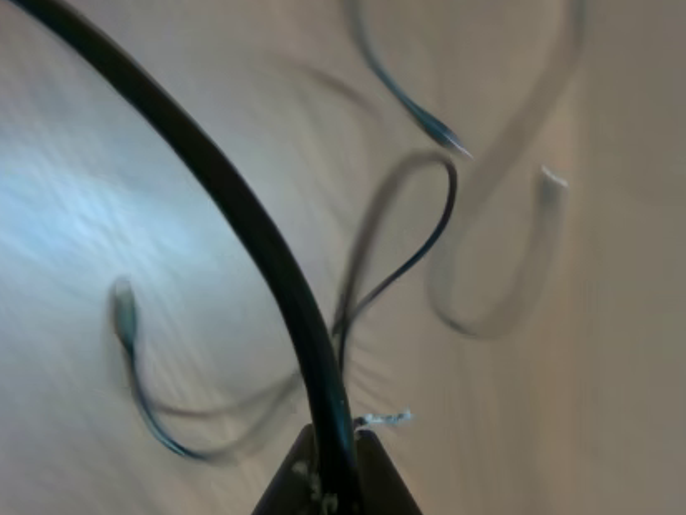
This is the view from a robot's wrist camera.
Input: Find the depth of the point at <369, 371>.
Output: 43.5 cm from the camera.
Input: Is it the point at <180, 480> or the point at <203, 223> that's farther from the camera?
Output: The point at <180, 480> lies farther out.
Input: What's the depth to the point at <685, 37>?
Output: Approximately 40.4 cm.
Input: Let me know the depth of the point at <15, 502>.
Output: I'd estimate 30.9 cm.
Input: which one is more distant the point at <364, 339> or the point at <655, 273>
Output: The point at <655, 273> is the more distant one.
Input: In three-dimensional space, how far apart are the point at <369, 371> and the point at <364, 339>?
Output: roughly 3.2 cm
